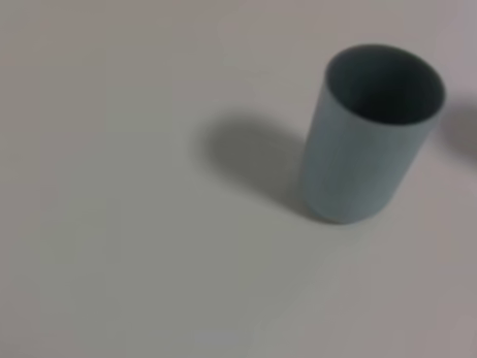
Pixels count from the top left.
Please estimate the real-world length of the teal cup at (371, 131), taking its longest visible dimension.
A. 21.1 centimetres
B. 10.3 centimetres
B

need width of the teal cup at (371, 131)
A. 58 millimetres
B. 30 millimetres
A

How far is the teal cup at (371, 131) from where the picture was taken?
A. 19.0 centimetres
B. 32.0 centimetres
B

